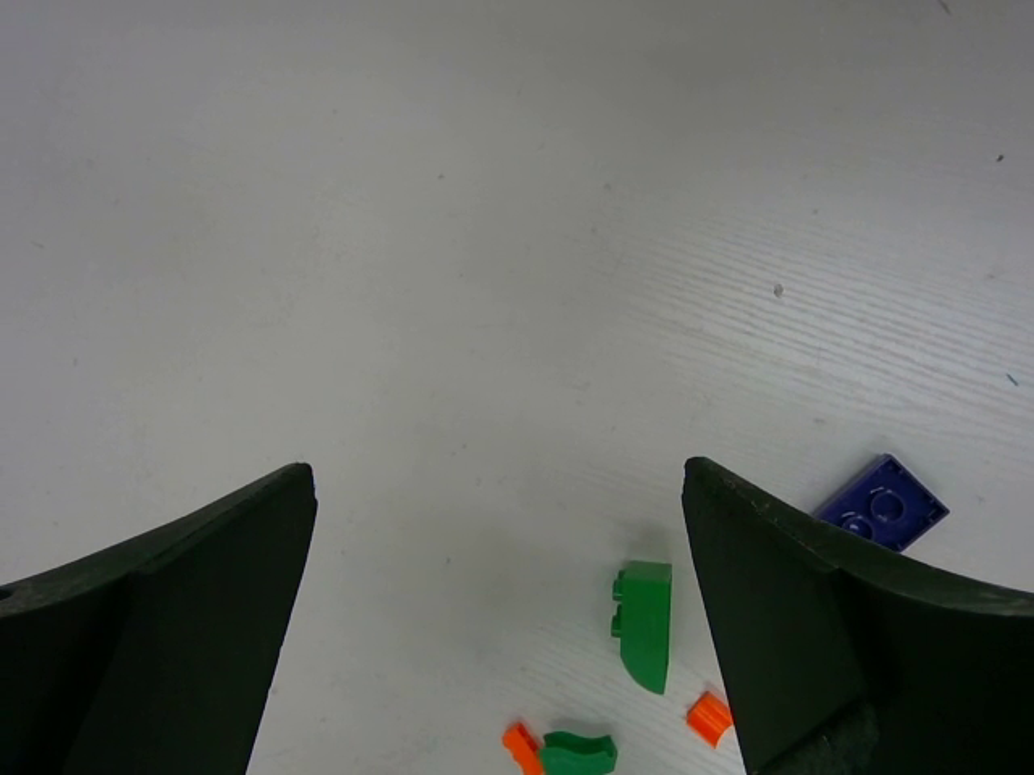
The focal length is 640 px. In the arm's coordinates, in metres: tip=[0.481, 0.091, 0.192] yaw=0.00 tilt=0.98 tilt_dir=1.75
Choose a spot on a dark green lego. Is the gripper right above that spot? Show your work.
Dark green lego: at (640, 622)
Where the gripper would land: (600, 458)
Gap right in the picture: about 0.019 m
Gap up in the picture: about -0.068 m
Picture right, in the arm's axes = (cos(yaw), sin(yaw)) = (cos(0.00), sin(0.00)) = (1.000, 0.000)
Picture up, in the arm's axes = (-sin(yaw), cos(yaw)) = (0.000, 1.000)
Move = gap right * picture right + gap up * picture up = 0.019 * (1.000, 0.000) + (-0.068) * (0.000, 1.000) = (0.019, -0.068) m
Target = tip + move = (0.481, 0.091) + (0.019, -0.068) = (0.500, 0.023) m
Length of the move = sqrt(0.019^2 + (-0.068)^2) = 0.071 m
Lined up (within 0.02 m)? 0.071 >= 0.02, so no
